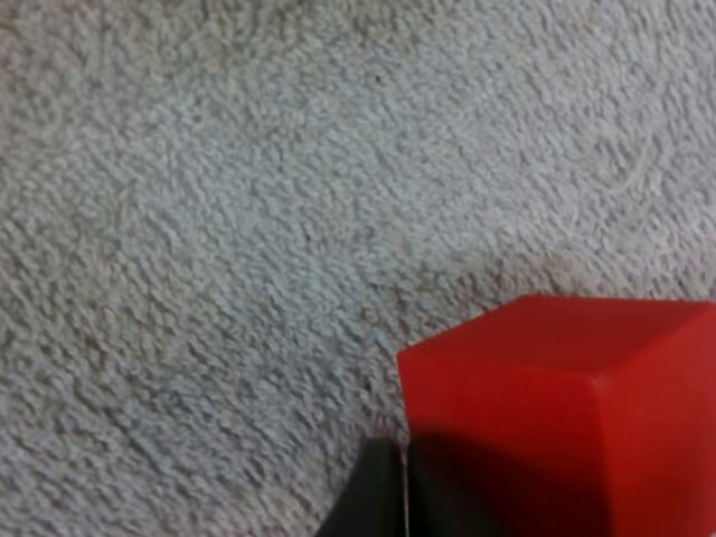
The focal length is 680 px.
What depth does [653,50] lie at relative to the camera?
0.13 m

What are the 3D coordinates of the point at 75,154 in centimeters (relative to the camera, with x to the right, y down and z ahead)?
(-4.8, -2.0, 11.0)

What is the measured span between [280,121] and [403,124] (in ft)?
0.07

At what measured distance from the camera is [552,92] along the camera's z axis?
12.7cm

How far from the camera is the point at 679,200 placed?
13.6cm

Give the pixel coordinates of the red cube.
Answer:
(559, 415)

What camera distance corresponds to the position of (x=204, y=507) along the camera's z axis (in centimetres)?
12.3

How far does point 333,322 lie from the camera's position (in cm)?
12.4

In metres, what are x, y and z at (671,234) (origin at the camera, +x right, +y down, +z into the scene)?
(0.060, -0.009, 0.137)

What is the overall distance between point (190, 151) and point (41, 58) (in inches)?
1.03

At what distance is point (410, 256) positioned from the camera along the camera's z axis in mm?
125

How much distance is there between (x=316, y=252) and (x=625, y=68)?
0.07 meters

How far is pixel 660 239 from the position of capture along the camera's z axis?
136 mm

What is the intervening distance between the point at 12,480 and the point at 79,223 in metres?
0.04

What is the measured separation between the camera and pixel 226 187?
11.6 cm
